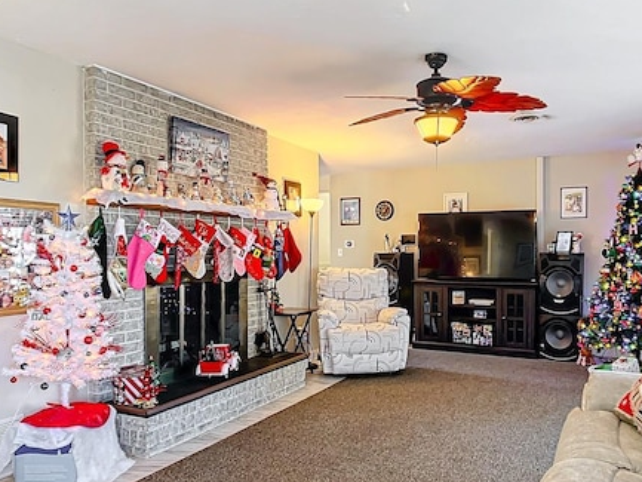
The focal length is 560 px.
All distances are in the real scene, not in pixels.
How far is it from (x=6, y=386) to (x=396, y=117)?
3.31 m

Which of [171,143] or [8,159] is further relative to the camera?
[171,143]

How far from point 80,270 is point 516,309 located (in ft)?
16.0

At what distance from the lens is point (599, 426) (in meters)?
2.26

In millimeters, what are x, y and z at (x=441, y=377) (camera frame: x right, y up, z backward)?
(1163, -1315, -5334)

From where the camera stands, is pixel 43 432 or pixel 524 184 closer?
pixel 43 432

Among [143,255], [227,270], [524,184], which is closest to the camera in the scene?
[143,255]

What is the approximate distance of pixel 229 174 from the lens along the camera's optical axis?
193 inches

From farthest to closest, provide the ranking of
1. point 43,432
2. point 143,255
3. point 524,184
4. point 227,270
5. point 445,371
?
point 524,184
point 445,371
point 227,270
point 143,255
point 43,432

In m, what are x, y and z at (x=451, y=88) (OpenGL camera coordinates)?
(0.68, 0.79, -2.87)

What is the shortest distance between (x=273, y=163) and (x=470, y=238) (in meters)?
2.70

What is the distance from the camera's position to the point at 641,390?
2.30 m

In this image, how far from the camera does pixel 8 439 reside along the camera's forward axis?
3187mm

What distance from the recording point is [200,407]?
12.5 ft

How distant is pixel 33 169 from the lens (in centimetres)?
341

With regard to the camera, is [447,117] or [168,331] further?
[168,331]

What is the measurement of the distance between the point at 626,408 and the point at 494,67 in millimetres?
2136

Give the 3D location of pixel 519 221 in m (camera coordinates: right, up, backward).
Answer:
(2.37, 0.23, -6.52)

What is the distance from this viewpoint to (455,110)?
3.16m

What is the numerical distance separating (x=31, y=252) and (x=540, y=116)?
395 centimetres

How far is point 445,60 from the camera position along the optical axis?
3.25m

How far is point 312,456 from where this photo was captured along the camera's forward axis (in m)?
3.35

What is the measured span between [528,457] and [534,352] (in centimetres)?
330
